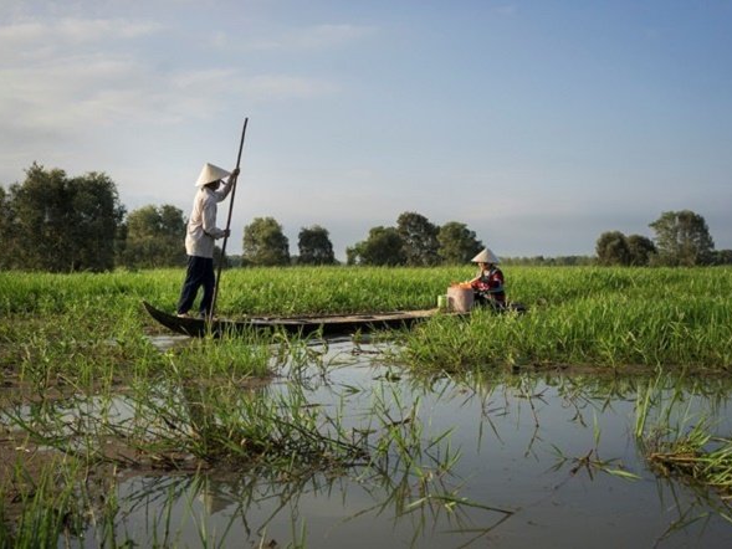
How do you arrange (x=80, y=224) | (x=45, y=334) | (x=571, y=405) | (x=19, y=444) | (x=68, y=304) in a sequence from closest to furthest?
(x=19, y=444)
(x=571, y=405)
(x=45, y=334)
(x=68, y=304)
(x=80, y=224)

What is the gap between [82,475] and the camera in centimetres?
365

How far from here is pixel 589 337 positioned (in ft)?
26.2

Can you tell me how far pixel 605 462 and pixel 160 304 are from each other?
10636 mm

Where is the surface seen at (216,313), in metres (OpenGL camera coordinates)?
(-2.68, -0.70, -12.71)

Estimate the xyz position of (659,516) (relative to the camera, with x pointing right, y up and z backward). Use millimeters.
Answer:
(1341, -1106, -3238)

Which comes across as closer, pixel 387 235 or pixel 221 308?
pixel 221 308

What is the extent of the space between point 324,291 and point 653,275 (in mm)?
13706

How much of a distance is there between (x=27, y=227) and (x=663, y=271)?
34881mm

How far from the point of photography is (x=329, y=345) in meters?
9.43

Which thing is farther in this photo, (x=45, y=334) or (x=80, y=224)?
(x=80, y=224)

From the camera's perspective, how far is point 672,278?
2281 centimetres

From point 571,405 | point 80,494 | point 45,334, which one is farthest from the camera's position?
point 45,334

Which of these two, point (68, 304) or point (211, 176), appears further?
point (68, 304)

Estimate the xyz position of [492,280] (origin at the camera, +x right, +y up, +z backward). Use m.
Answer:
(2.02, -0.09, -11.26)

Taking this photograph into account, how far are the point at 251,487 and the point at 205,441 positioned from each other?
481mm

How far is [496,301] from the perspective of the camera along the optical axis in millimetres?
11031

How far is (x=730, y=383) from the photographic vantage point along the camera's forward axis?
6469 mm

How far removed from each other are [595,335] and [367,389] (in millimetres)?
3034

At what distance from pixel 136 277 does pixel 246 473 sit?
47.9 feet

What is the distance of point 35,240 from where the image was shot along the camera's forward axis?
4209cm

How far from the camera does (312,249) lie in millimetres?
73313

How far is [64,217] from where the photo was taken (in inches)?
1678
